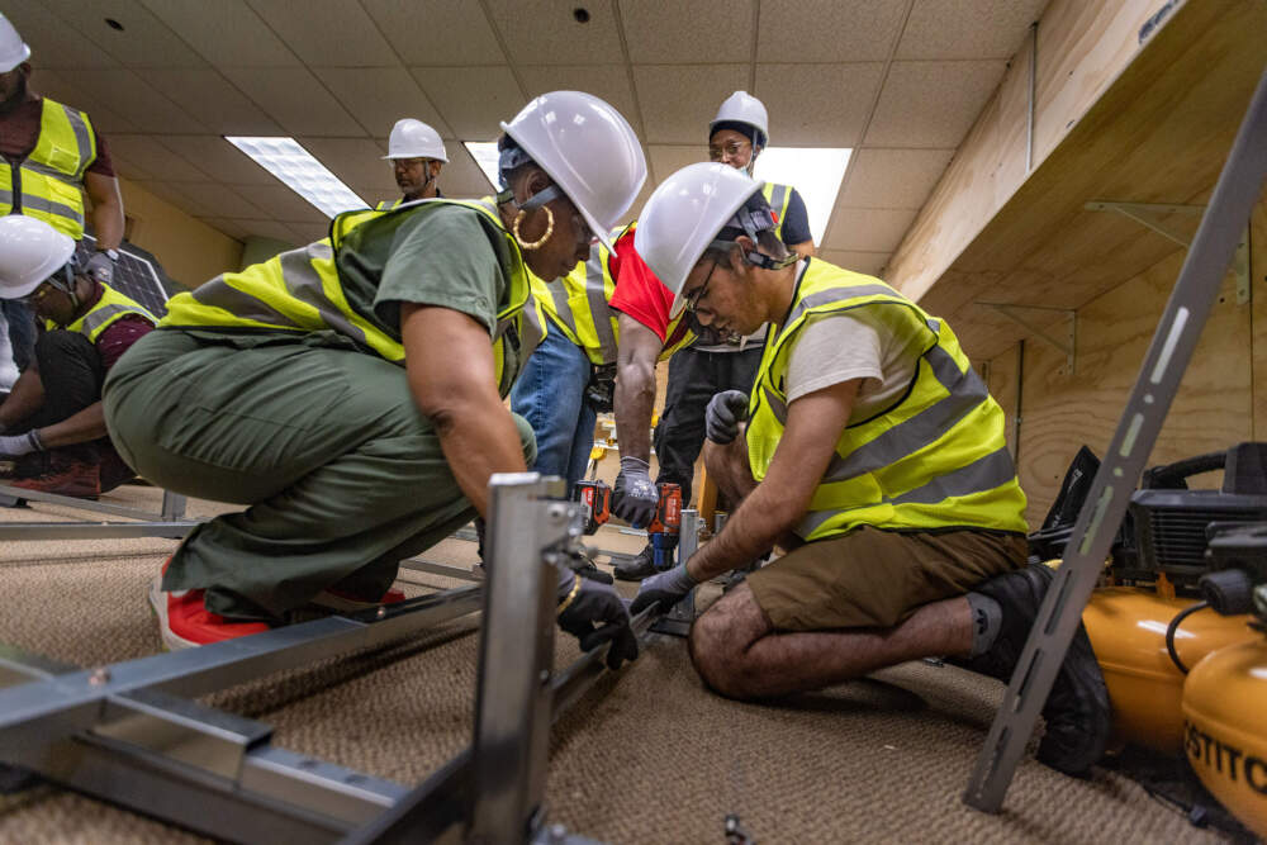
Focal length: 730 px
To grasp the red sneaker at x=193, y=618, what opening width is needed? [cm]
8.4 cm
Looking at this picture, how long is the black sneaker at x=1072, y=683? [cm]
27.2 cm
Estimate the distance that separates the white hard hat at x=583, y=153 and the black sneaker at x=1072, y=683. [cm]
102.4 cm
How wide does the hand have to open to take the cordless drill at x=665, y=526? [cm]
8.0 cm
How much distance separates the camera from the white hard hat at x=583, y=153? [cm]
115.8 cm
